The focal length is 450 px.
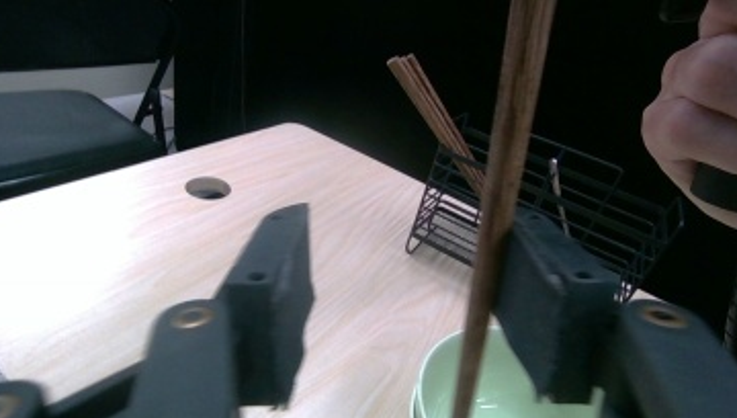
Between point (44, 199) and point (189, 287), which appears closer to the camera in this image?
point (189, 287)

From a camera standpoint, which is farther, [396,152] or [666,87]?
[396,152]

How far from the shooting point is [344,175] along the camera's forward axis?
602 millimetres

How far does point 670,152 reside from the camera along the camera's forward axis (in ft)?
0.49

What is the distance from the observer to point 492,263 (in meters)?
0.09

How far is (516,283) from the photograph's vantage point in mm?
83

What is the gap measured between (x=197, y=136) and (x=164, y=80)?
23.7 centimetres

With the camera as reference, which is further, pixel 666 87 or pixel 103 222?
pixel 103 222

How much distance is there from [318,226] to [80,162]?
0.70 m

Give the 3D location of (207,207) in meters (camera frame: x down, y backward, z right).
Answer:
(-0.001, -0.465, -0.170)

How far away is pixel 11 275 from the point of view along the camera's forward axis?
1.090 ft

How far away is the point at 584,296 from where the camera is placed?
6.9 centimetres

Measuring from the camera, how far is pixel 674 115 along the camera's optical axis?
0.14 m

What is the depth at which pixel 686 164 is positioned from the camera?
6.02 inches

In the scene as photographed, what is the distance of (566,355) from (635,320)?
0.01 meters

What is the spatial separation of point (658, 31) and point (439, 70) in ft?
1.57

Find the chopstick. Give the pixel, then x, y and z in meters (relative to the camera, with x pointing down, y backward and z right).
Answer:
(504,201), at (-0.001, -0.081, 0.025)

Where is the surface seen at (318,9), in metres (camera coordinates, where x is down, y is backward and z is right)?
(-0.595, -1.318, -0.150)
